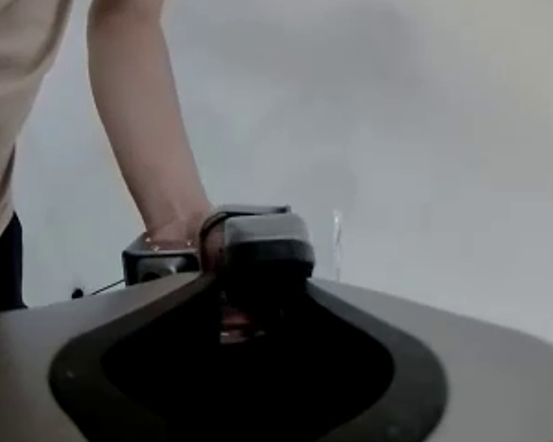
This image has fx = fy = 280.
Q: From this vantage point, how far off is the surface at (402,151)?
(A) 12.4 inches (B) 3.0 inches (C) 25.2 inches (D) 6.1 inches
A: (C)
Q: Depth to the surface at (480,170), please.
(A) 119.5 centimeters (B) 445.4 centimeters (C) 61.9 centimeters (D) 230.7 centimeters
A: (C)
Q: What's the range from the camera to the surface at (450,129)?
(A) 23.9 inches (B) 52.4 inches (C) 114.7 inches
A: (A)
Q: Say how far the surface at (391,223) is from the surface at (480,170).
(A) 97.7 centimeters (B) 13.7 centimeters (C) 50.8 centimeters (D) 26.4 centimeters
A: (D)
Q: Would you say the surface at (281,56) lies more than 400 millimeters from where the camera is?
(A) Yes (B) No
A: (A)
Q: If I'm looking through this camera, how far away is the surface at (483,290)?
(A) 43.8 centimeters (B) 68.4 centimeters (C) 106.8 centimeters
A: (B)
